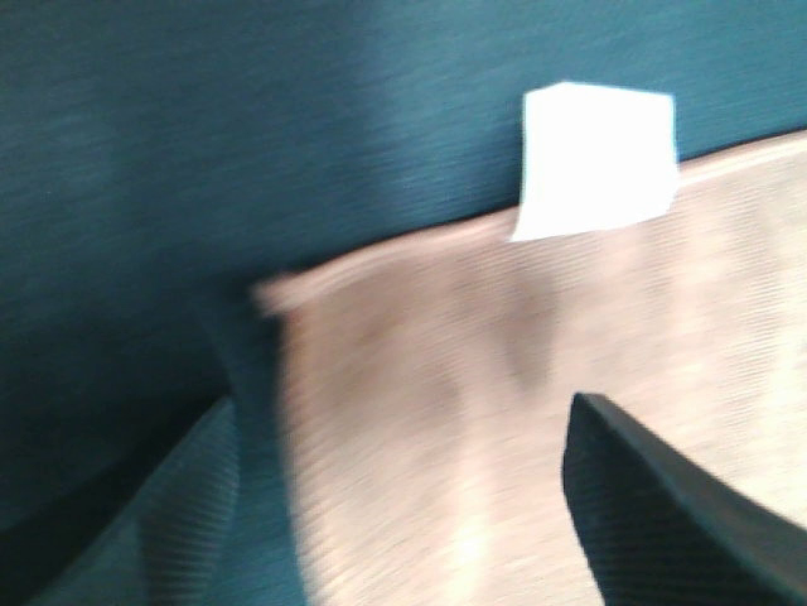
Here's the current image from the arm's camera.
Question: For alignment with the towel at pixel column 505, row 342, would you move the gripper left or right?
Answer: Right

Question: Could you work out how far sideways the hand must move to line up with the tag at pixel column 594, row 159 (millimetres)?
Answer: Right: 41 millimetres

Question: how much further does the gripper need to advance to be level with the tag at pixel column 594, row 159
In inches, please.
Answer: 1.1 inches

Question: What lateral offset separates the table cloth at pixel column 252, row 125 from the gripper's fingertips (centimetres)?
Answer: Left: 2.6 centimetres

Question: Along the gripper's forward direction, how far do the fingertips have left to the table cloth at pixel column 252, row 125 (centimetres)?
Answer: 1.0 centimetres

